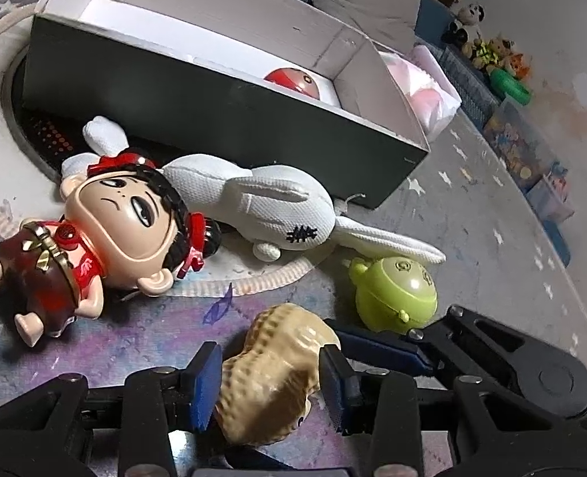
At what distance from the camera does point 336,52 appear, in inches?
about 16.8 in

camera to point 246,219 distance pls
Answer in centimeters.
about 23.5 cm

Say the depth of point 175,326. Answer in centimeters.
about 19.7 cm

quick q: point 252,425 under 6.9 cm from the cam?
no

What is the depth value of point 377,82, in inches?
about 15.5 in

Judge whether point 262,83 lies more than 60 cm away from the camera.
no

